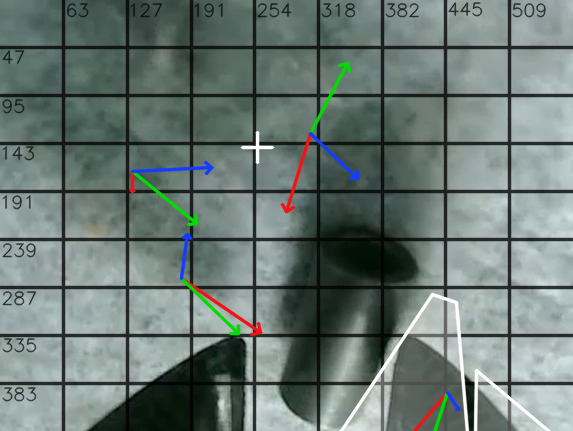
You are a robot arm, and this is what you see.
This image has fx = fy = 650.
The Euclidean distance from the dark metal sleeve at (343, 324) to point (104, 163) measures 5.1 cm.
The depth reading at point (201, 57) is 10.6 cm.
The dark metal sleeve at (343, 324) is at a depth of 10.4 cm.
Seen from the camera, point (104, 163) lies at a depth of 11.7 cm.
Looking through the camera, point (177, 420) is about 9.8 cm away.
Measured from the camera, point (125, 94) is 11.1 cm away.
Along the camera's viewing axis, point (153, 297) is 12.9 cm out.
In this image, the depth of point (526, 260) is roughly 11.6 cm.
